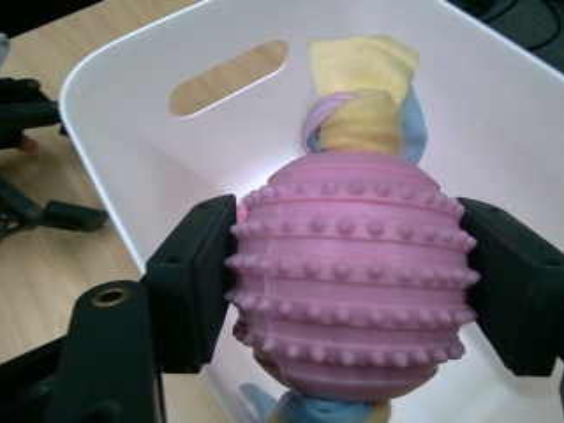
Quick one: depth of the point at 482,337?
23.7 centimeters
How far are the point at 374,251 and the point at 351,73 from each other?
4.6 centimeters
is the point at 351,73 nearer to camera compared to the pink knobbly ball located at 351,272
No
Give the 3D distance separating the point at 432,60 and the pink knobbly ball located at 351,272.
18.5 centimeters
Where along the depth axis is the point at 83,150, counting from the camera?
15.1 centimeters
